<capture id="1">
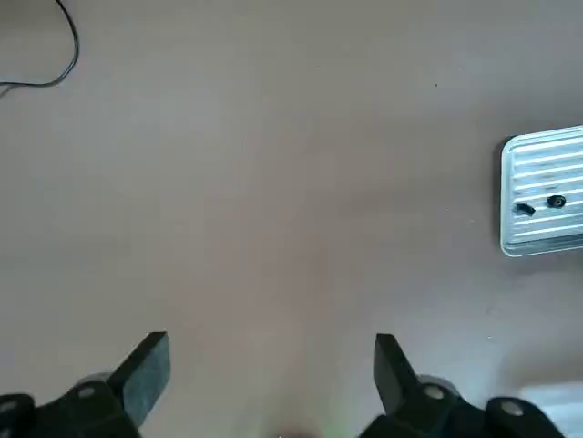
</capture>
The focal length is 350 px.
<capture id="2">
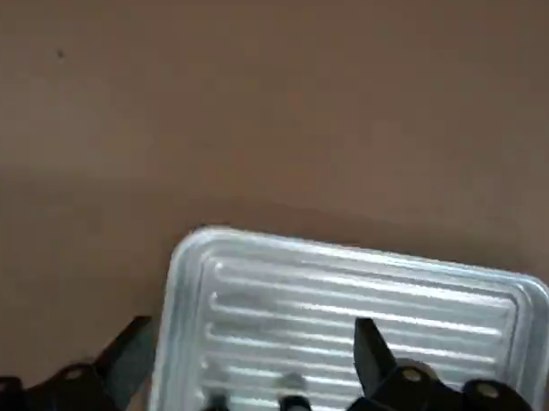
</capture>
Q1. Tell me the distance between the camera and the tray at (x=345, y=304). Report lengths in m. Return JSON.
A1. {"result_m": 0.232}

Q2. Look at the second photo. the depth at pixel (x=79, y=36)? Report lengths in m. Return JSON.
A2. {"result_m": 0.223}

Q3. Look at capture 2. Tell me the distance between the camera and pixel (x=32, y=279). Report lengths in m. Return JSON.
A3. {"result_m": 0.223}

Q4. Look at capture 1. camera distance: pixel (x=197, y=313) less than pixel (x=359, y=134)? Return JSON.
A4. {"result": false}

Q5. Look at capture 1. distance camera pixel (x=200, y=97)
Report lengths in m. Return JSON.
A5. {"result_m": 0.525}

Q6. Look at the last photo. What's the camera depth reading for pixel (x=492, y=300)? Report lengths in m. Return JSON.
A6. {"result_m": 0.240}

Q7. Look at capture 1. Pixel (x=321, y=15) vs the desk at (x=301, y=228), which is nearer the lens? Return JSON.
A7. {"result": "pixel (x=321, y=15)"}

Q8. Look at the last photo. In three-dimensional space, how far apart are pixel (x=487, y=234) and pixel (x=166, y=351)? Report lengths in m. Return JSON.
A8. {"result_m": 0.229}

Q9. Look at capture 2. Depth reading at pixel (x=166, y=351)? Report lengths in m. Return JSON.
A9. {"result_m": 0.211}

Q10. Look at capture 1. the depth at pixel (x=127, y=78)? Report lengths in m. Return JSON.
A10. {"result_m": 0.517}

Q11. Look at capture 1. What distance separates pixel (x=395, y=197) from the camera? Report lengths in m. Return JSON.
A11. {"result_m": 0.567}

